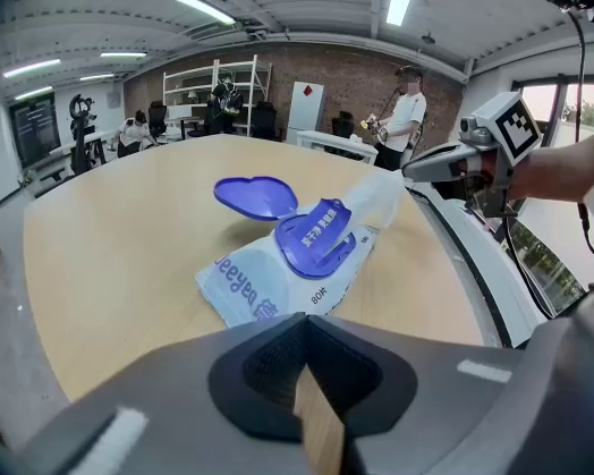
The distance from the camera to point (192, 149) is 576 mm.
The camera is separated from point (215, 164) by 447 mm.
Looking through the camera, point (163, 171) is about 377 mm away.
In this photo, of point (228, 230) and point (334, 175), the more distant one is point (334, 175).
